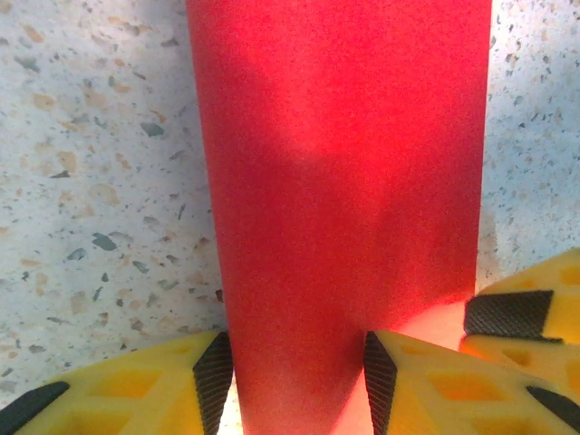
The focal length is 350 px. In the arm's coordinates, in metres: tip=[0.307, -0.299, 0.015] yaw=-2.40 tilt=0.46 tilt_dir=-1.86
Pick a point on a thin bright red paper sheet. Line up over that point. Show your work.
Thin bright red paper sheet: at (340, 181)
Spot straight below the gripper: (294, 346)
Error right in the image ≈ 0.009 m
Error up in the image ≈ 0.044 m
Image right, in the arm's axes = (cos(yaw), sin(yaw)) = (cos(-2.40), sin(-2.40)) = (-0.737, -0.675)
Image up, in the arm's axes = (-sin(yaw), cos(yaw)) = (0.675, -0.737)
Move = error right × image right + error up × image up = 0.009 × (-0.737, -0.675) + 0.044 × (0.675, -0.737) = (0.023, -0.039) m
Goal = tip + move = (0.307, -0.299) + (0.023, -0.039) = (0.330, -0.338) m
Distance to move = √(0.023² + (-0.039)²) = 0.045 m
Lined up to begin with (within 0.02 m)? 0.045 ≥ 0.02, so no
